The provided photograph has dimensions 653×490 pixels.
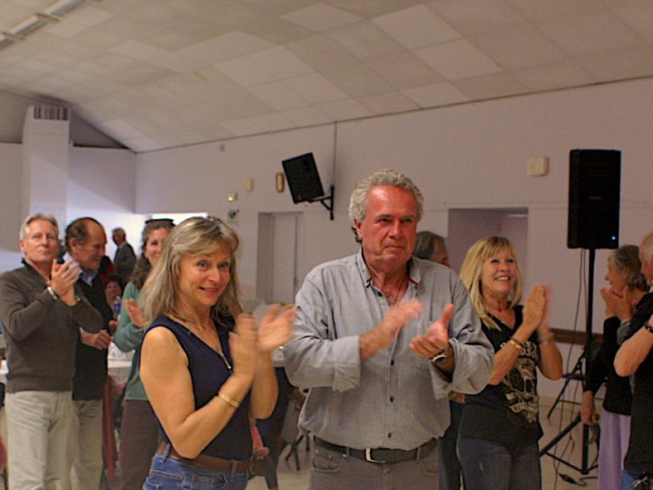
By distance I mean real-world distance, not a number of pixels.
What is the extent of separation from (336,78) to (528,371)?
32.3ft

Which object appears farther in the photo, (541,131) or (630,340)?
(541,131)

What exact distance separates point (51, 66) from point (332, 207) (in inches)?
218

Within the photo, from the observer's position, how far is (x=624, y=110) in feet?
34.5

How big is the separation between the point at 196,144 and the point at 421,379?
16.2 m

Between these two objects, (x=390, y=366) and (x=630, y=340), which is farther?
(x=630, y=340)

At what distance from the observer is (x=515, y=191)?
11810 mm

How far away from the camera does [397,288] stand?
3090mm

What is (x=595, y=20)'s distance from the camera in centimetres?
975

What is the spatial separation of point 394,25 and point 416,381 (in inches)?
357

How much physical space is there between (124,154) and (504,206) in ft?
35.7

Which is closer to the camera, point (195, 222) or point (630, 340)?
point (195, 222)

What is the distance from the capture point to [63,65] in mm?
17607

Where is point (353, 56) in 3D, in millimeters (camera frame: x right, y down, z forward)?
(296, -2074, 12835)

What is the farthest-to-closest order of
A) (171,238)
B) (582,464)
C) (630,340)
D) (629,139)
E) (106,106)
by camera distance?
(106,106)
(629,139)
(582,464)
(630,340)
(171,238)

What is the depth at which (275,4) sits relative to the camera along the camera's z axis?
12.1 metres

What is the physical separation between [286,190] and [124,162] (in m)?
6.02

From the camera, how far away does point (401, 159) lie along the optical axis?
13.7m

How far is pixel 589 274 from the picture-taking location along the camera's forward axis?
30.3 feet

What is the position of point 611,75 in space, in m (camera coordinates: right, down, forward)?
(2.59, -1.54, 10.52)

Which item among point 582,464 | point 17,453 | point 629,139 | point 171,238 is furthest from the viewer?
point 629,139

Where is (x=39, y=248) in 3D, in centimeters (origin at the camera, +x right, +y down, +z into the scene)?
(-122, 2, 491)

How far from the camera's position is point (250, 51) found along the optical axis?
1405 cm
